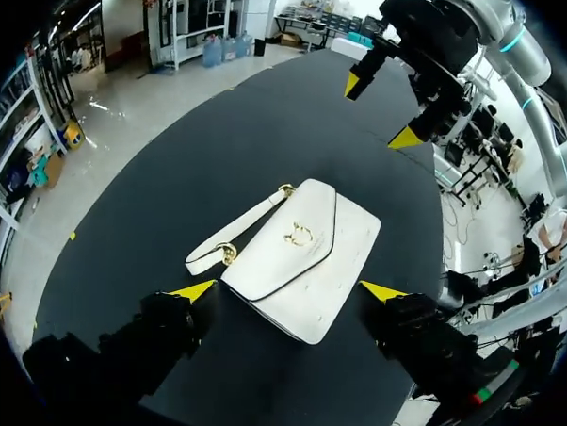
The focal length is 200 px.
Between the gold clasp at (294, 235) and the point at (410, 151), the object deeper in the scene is the point at (410, 151).
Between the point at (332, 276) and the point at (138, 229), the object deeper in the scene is the point at (138, 229).
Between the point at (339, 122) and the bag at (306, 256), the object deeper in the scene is the point at (339, 122).
